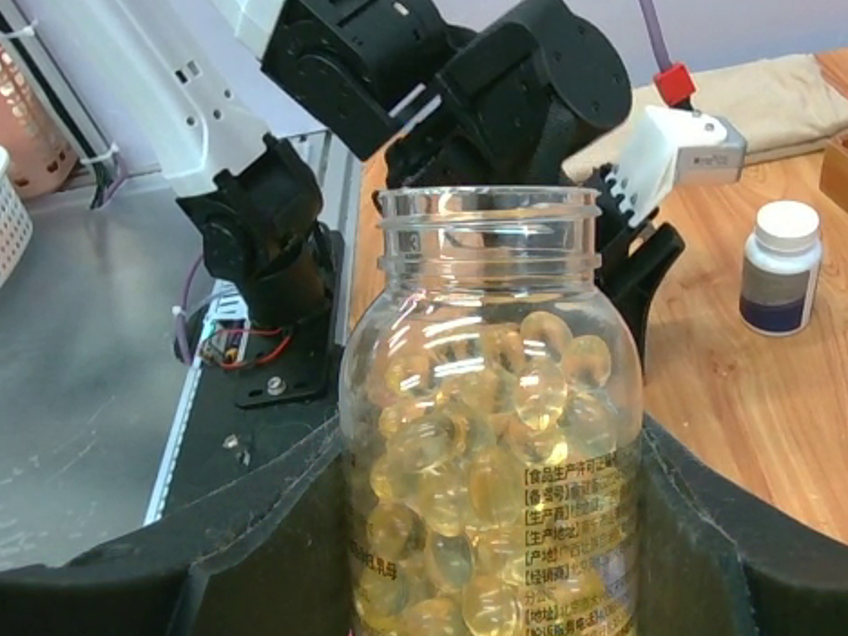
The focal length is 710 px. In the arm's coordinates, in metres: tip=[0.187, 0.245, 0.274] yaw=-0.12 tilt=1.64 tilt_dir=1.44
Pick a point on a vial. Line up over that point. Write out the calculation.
Vial: pixel (781, 250)
Going straight down, the gripper lands at: (498, 425)
Offset right in the image ≈ 0.149 m
Offset up in the image ≈ 0.264 m
Image right, in the arm's axes = (cos(yaw), sin(yaw)) = (cos(-0.12), sin(-0.12)) = (0.993, -0.120)
Image up, in the arm's axes = (-sin(yaw), cos(yaw)) = (0.120, 0.993)
Move = offset right × image right + offset up × image up = 0.149 × (0.993, -0.120) + 0.264 × (0.120, 0.993) = (0.180, 0.244) m
Target = tip + move = (0.187, 0.245) + (0.180, 0.244) = (0.367, 0.489) m
Distance to move = √(0.180² + 0.244²) = 0.303 m
Lined up already (within 0.02 m)? 0.303 ≥ 0.02, so no
